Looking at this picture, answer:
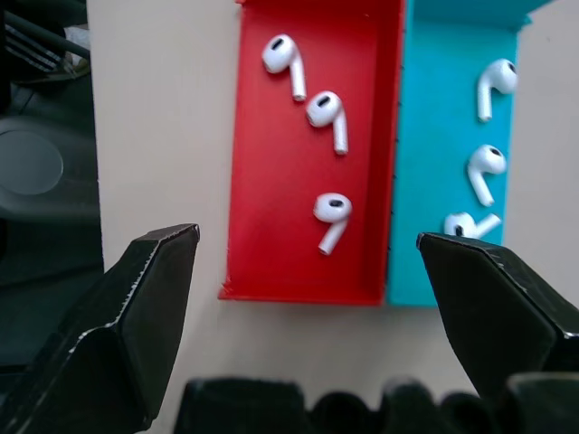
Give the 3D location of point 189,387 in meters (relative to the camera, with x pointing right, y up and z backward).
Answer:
(-0.013, -0.023, -0.048)

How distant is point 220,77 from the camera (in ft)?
0.603

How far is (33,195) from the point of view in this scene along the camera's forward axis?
11.94 inches

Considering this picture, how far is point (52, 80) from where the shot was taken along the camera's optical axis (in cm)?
81.1

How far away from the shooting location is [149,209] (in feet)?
0.601

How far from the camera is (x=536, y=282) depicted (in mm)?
66

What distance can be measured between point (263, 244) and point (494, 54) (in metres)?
0.159

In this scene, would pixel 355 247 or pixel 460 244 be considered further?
pixel 355 247

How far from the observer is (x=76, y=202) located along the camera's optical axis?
32.9 cm

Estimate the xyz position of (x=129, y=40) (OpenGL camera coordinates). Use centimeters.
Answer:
(-7.9, 9.0, -18.0)

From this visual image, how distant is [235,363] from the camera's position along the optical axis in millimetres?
187

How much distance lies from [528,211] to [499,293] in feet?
0.513

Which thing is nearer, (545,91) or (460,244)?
(460,244)

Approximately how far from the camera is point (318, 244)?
0.607 feet

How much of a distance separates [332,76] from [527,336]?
0.154 meters

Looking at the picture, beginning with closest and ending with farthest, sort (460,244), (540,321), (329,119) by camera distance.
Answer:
1. (540,321)
2. (460,244)
3. (329,119)

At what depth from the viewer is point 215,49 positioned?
7.21 inches

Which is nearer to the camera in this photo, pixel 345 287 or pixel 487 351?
pixel 487 351

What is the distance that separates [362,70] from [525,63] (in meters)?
0.090

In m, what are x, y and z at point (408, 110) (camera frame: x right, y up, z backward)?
(0.065, 0.055, -0.187)

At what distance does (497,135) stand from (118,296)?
20.1cm

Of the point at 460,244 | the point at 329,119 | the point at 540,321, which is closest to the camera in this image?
the point at 540,321

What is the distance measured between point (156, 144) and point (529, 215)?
20.3 cm
